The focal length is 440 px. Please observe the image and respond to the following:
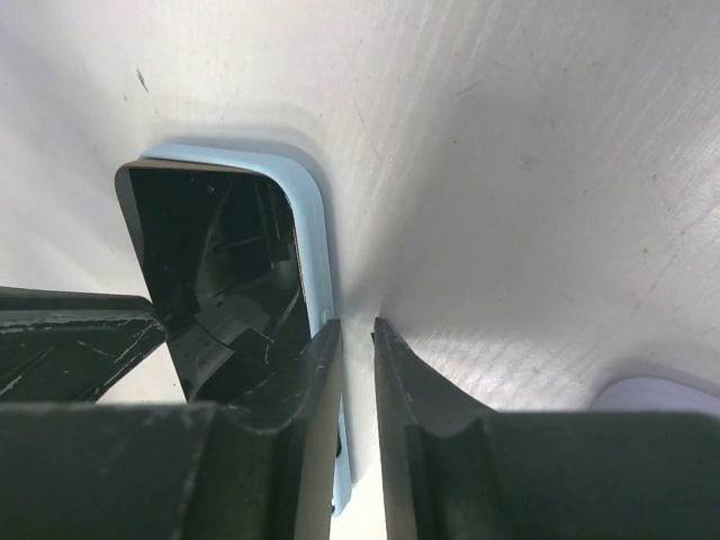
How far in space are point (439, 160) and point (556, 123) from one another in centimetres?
2.9

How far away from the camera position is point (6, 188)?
0.237m

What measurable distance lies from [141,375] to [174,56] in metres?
0.192

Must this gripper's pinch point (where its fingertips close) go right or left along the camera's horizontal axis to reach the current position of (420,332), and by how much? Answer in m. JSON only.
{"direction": "right", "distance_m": 0.021}

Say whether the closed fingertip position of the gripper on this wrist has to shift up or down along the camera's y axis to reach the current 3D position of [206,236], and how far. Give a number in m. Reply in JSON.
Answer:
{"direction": "up", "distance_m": 0.030}

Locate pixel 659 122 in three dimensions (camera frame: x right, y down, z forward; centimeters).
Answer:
(6.3, -3.2, 9.1)

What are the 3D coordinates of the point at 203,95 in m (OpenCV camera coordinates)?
(-0.052, -0.059, 0.143)

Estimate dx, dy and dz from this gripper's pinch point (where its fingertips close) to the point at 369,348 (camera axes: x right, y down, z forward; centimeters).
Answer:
(0.5, 0.9, 0.7)

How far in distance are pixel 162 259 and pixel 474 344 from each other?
4.66 inches

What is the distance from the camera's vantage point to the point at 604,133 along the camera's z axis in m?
0.096

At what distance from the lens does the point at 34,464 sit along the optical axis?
30 mm

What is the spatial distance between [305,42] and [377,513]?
196mm

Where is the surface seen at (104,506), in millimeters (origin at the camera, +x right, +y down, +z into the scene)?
(-17, 16, 29)

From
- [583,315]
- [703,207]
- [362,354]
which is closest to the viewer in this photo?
[703,207]

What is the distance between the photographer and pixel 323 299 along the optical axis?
0.145 m

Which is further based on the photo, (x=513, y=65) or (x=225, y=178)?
(x=225, y=178)

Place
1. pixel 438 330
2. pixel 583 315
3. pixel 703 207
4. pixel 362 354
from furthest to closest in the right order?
pixel 362 354, pixel 438 330, pixel 583 315, pixel 703 207

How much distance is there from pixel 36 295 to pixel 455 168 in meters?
0.147

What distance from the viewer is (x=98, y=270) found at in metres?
0.226

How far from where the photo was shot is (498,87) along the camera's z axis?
0.334 feet

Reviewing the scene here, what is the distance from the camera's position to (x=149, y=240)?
164 mm

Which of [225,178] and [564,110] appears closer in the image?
[564,110]

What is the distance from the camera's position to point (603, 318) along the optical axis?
0.114m

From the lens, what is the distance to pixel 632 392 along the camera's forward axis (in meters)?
0.108

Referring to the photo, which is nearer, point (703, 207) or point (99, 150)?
point (703, 207)

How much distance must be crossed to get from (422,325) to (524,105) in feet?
0.235

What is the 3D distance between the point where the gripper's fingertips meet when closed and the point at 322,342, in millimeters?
34
